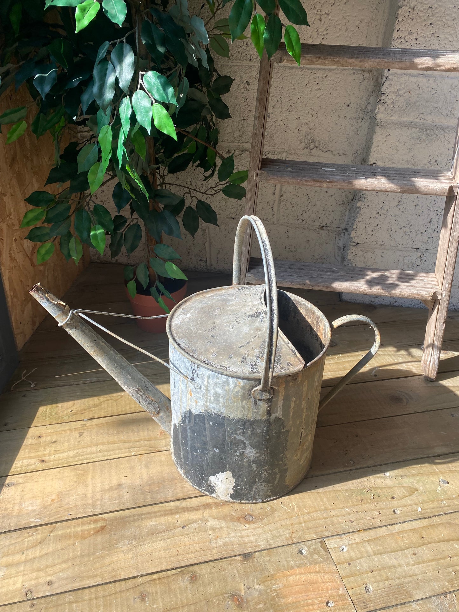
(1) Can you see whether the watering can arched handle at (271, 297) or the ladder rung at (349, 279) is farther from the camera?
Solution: I think the ladder rung.
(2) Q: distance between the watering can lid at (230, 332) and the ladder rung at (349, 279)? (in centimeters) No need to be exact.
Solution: Looks like 40 cm.
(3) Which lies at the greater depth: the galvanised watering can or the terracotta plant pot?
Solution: The terracotta plant pot is further away.
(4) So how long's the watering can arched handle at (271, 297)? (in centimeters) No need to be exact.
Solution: That's around 25 cm.
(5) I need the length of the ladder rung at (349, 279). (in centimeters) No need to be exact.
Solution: About 37 cm.
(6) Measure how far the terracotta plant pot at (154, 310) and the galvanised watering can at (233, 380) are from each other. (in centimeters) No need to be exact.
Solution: My estimate is 55 cm.
